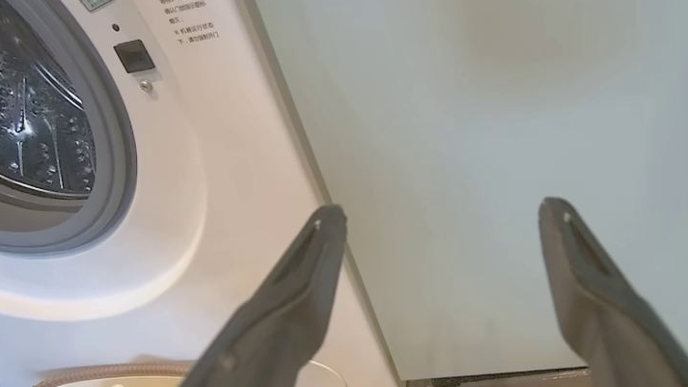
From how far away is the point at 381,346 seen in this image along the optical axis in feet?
1.690

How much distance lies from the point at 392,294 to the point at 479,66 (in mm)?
243

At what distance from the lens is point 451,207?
380mm

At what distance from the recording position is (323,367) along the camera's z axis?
54.6cm

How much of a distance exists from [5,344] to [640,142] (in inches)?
28.19

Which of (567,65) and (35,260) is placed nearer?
(567,65)

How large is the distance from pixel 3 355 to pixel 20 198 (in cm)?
22.7

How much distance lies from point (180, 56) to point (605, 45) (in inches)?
11.27

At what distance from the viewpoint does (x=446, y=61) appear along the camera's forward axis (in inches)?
11.99

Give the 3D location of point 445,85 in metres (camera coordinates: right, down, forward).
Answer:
(0.069, -0.074, 0.315)

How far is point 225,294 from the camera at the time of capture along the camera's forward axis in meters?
0.495

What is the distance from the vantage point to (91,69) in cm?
38.3

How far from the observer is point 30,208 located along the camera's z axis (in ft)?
1.779

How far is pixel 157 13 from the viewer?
0.324 metres

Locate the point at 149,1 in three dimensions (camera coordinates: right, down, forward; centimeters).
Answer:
(-12.4, -12.4, 32.0)

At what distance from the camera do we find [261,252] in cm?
44.7

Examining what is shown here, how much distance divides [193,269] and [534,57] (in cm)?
35.9

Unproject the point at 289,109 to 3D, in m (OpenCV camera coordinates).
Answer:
(-0.039, -0.062, 0.361)

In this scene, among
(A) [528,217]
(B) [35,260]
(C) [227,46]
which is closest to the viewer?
(C) [227,46]

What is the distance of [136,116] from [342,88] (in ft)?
0.577

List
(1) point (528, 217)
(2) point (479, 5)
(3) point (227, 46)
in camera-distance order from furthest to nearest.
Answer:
(1) point (528, 217) → (3) point (227, 46) → (2) point (479, 5)

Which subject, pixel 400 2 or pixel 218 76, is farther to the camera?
pixel 218 76

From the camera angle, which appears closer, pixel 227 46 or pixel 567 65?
pixel 567 65
